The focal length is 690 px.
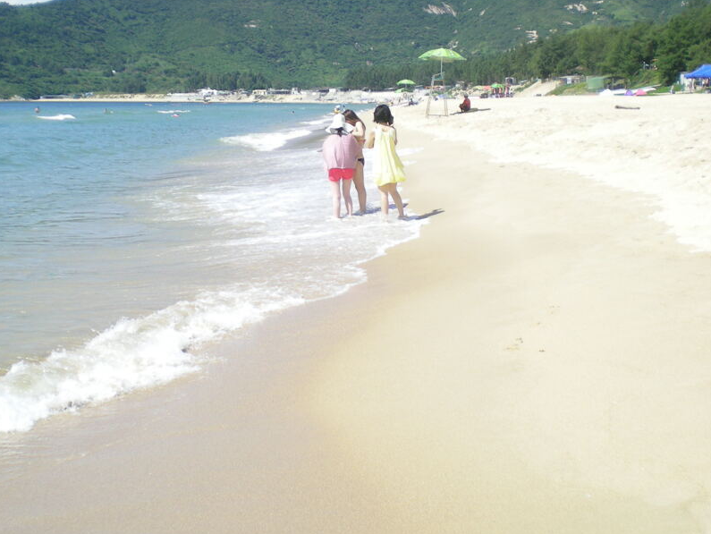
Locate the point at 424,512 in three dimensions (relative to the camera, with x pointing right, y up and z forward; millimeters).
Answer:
(278, -998, 2815)

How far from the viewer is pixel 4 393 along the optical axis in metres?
4.10

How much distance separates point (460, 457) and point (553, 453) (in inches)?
16.7

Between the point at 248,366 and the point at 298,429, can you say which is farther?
the point at 248,366

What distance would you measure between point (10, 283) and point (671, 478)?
6.32m

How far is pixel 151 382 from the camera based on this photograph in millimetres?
4353

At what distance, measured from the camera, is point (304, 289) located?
6535 millimetres

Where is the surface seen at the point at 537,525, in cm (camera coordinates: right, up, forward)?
(70, -99, 269)

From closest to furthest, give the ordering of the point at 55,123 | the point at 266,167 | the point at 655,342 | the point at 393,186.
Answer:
1. the point at 655,342
2. the point at 393,186
3. the point at 266,167
4. the point at 55,123

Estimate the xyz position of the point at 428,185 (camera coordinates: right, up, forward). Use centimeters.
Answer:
(142, 158, 1334)

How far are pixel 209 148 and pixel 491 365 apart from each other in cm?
2695

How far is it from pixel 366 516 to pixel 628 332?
98.8 inches

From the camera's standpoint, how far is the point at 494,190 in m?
11.5

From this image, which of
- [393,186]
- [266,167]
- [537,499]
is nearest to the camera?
[537,499]

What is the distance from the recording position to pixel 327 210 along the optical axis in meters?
11.5

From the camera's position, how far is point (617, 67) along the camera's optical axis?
6736 centimetres

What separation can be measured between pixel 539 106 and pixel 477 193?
23.6 meters

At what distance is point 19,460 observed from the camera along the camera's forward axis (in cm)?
341

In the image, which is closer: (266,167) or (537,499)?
(537,499)

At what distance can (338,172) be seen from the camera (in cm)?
1035

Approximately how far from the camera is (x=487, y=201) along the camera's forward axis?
10.6 m

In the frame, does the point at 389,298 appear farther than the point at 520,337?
Yes

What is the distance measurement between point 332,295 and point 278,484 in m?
3.27
